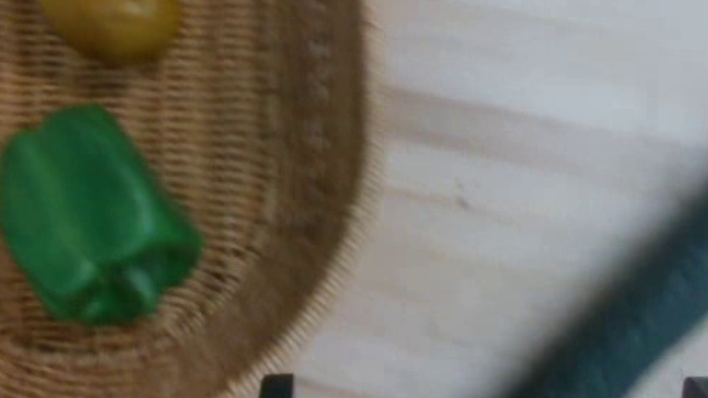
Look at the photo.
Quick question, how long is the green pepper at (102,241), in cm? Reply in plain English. In real life, the green pepper at (102,241) is about 8.8 centimeters long.
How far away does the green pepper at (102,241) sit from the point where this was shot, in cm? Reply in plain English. The z-distance from the camera to the green pepper at (102,241) is 33.0 centimeters.
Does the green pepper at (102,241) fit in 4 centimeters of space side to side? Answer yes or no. No.
